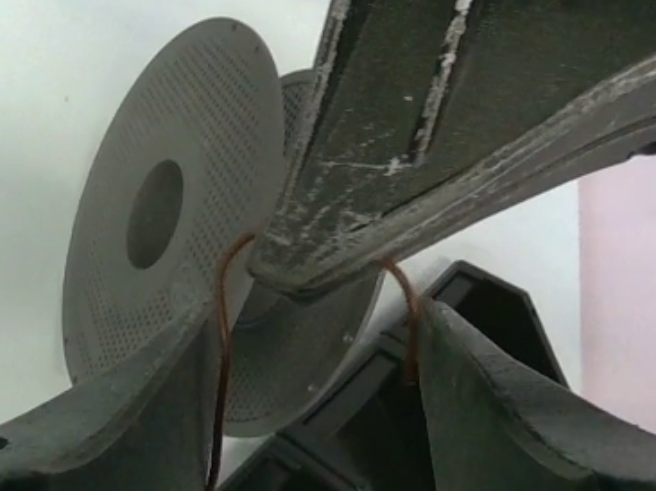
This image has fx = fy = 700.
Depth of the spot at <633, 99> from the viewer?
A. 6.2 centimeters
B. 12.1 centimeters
B
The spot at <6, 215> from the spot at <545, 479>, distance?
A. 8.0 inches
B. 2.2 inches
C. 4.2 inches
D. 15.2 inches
D
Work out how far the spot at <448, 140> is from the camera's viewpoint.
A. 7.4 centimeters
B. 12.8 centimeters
B
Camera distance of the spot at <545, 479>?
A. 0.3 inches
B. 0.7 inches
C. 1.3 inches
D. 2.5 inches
D
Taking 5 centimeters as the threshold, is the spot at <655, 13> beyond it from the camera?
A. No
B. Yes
B
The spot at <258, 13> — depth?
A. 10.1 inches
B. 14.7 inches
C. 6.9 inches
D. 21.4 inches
D
